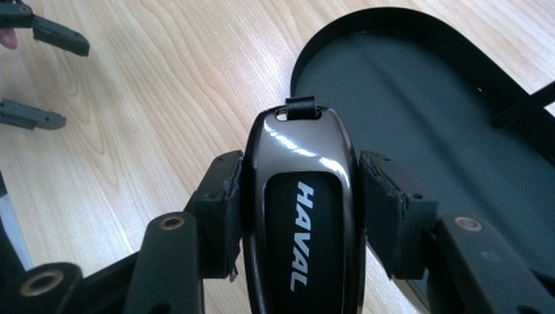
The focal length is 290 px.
Can you tell how far the surface at (198, 20) is from the camera? In mm, please. 300 mm
distance camera the key fob at (301, 216)
In mm, please. 87 mm
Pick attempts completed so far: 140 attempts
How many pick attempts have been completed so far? 140 attempts
how far away is the surface at (334, 102) from the camera in this shot
In mm, please. 259 mm
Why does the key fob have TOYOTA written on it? It doesn't; it says HAVAL.
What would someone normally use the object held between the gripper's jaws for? It is a car key fob, normally used to lock and unlock a car.
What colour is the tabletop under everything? Light wood brown
